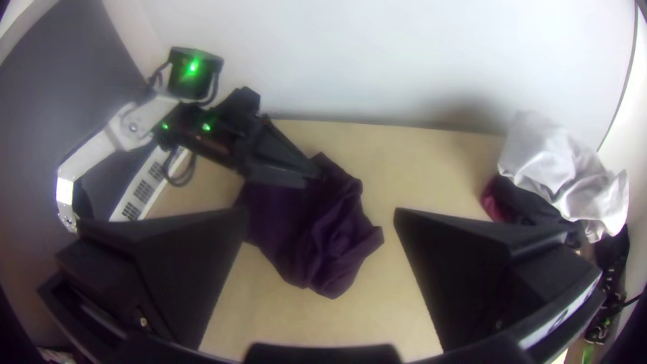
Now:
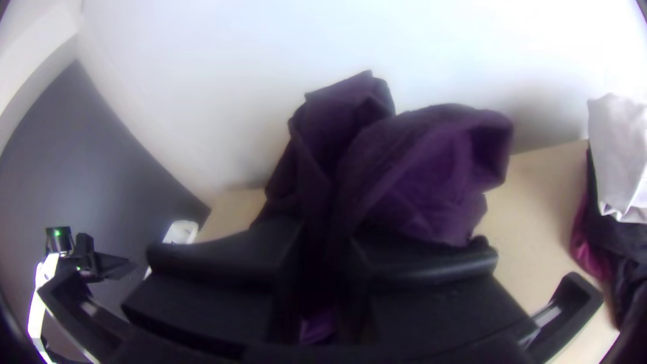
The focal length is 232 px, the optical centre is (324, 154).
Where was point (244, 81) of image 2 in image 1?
[267, 30]
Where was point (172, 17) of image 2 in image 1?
out of view
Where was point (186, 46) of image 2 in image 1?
out of view
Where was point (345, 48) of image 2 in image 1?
[354, 28]
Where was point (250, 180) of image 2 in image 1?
hidden
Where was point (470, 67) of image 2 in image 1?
[439, 64]
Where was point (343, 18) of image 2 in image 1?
[359, 8]
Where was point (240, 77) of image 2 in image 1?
[264, 26]
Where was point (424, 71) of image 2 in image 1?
[405, 58]
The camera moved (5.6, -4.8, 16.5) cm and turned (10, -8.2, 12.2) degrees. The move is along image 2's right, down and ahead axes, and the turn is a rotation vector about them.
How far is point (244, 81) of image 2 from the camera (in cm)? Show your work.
Same point in image 1: (267, 30)
Lens distortion: too large to triangulate
Depth: about 53.8 cm
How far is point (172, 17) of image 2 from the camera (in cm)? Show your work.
Same point in image 1: out of view, so can't triangulate
Depth: about 43.8 cm
